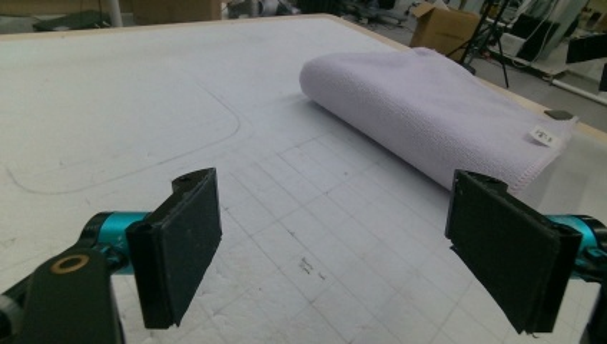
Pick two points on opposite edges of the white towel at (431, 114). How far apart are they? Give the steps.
Real size: about 18.4 cm
Opposite edges: (313, 59), (542, 167)
Apparent size = sqrt((542 - 313)^2 + (167 - 59)^2) = 253 px
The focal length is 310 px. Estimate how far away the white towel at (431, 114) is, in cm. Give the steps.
Distance = focal length * real size / apparent size = 310 * 18.4 / 253 = 22.5 cm
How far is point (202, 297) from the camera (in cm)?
13.8
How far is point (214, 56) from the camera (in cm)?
33.7
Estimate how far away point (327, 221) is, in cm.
18.5
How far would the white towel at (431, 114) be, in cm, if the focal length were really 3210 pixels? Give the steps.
Distance = focal length * real size / apparent size = 3210 * 18.4 / 253 = 233.5 cm
